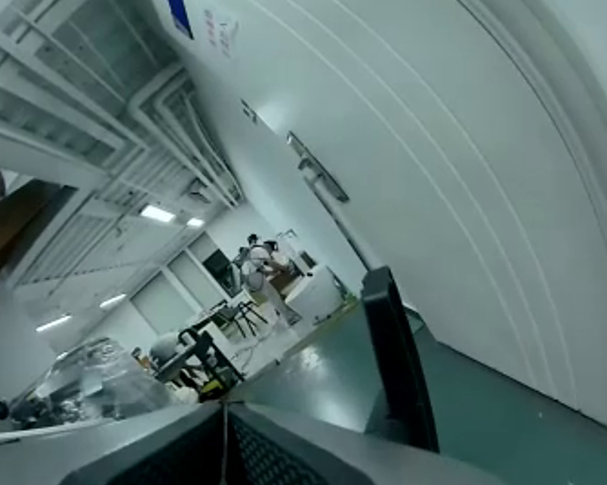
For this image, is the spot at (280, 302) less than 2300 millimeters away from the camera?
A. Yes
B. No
B
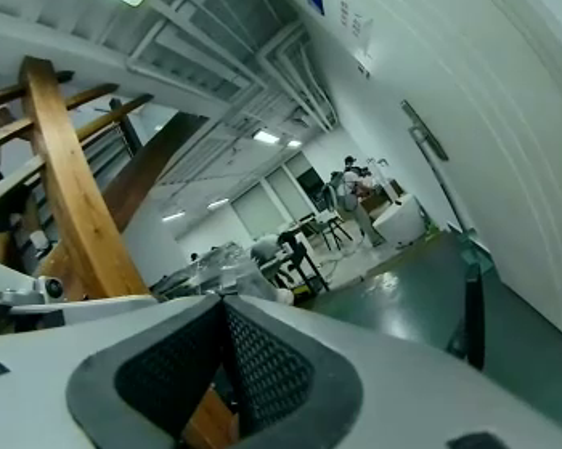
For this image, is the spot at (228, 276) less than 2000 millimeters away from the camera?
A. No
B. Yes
B
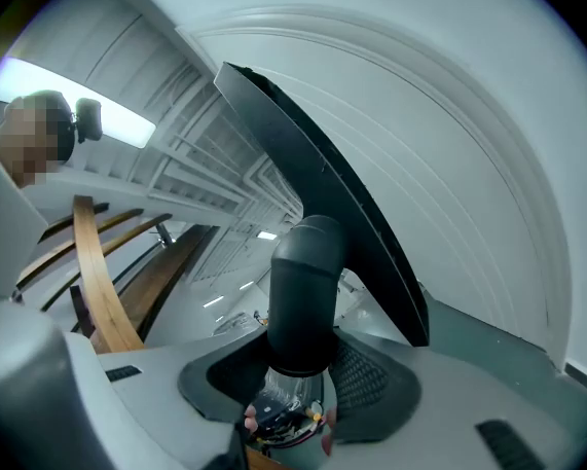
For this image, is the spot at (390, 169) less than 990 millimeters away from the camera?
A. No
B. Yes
B
